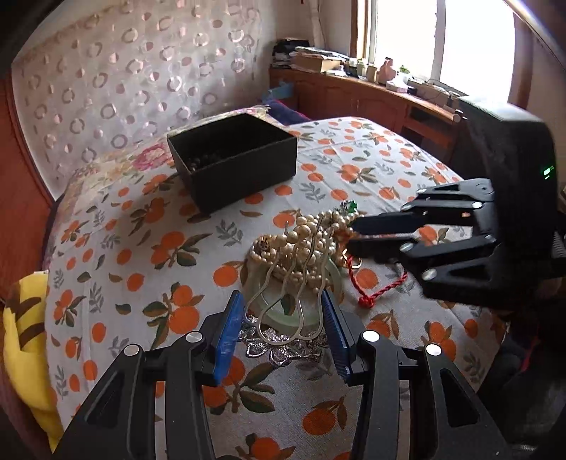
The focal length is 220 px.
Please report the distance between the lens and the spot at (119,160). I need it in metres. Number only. 0.916
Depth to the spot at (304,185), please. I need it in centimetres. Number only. 26.2
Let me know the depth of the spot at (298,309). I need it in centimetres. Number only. 16.3
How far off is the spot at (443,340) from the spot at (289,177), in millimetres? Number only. 249
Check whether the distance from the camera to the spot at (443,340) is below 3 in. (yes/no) no
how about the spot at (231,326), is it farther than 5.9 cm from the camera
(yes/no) yes
